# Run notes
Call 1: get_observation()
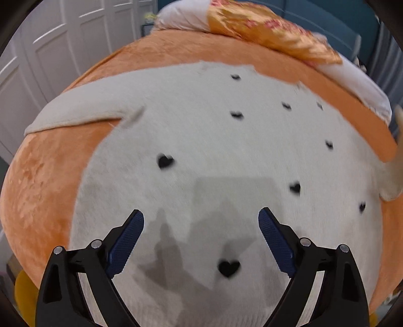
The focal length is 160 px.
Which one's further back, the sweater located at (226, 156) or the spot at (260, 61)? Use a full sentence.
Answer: Of the pair the sweater located at (226, 156) and the spot at (260, 61), the one farther out is the spot at (260, 61).
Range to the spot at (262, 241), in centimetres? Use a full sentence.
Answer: In this image, the depth of the spot at (262, 241) is roughly 14cm.
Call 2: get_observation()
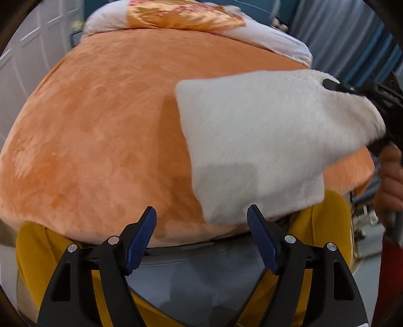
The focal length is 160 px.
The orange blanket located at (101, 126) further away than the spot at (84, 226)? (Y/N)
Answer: Y
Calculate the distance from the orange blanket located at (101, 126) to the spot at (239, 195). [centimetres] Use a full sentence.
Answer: In the real scene, the orange blanket located at (101, 126) and the spot at (239, 195) are separated by 28cm, point to point.
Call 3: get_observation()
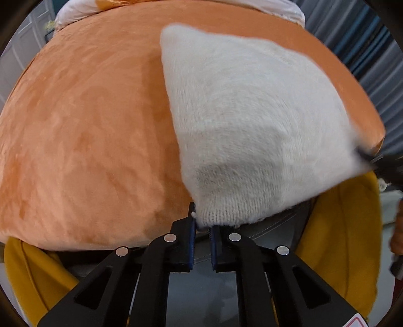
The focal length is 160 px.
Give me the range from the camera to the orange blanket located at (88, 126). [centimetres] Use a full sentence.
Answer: In this image, the depth of the orange blanket located at (88, 126) is roughly 15cm.
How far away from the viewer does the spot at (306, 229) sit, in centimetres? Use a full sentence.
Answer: The picture puts the spot at (306, 229) at a depth of 14cm.
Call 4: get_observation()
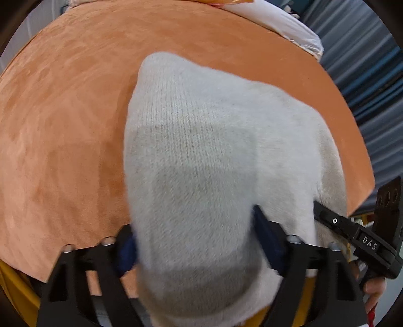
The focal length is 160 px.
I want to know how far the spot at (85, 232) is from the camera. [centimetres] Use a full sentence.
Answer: The camera sees the spot at (85, 232) at a depth of 11cm.
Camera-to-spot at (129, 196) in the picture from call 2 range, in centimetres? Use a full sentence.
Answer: The camera's distance to the spot at (129, 196) in the picture from call 2 comes out to 21cm.
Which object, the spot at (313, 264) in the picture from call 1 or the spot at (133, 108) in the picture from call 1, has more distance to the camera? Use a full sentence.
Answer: Out of the spot at (313, 264) in the picture from call 1 and the spot at (133, 108) in the picture from call 1, the one further from the camera is the spot at (133, 108) in the picture from call 1.
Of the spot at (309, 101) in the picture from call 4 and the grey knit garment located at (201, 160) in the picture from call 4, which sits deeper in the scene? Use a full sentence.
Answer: Between the spot at (309, 101) in the picture from call 4 and the grey knit garment located at (201, 160) in the picture from call 4, the greater distance from the camera belongs to the spot at (309, 101) in the picture from call 4.
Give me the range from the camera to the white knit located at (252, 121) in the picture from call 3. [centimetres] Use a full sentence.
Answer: The distance from the camera to the white knit located at (252, 121) in the picture from call 3 is 11cm.
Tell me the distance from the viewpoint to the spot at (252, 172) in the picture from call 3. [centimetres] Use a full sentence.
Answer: The depth of the spot at (252, 172) in the picture from call 3 is 10cm.
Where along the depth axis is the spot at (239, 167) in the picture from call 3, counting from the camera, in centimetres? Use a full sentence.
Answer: Looking through the camera, the spot at (239, 167) in the picture from call 3 is about 10cm away.
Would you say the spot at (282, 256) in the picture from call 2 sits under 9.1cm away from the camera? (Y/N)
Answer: Y
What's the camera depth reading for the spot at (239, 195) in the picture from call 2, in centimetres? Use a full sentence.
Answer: The distance from the camera to the spot at (239, 195) in the picture from call 2 is 17cm.
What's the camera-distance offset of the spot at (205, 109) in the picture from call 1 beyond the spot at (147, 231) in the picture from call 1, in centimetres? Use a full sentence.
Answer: Seen from the camera, the spot at (205, 109) in the picture from call 1 lies further off than the spot at (147, 231) in the picture from call 1 by about 9cm.
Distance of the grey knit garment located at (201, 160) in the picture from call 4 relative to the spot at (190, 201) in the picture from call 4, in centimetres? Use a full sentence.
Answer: The actual distance between the spot at (190, 201) in the picture from call 4 and the grey knit garment located at (201, 160) in the picture from call 4 is close to 3cm.
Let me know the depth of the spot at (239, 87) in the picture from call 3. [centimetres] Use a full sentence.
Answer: The spot at (239, 87) in the picture from call 3 appears at a camera distance of 12cm.
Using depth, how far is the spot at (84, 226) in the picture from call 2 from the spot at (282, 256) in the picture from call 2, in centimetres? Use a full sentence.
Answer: The actual distance between the spot at (84, 226) in the picture from call 2 and the spot at (282, 256) in the picture from call 2 is close to 25cm.
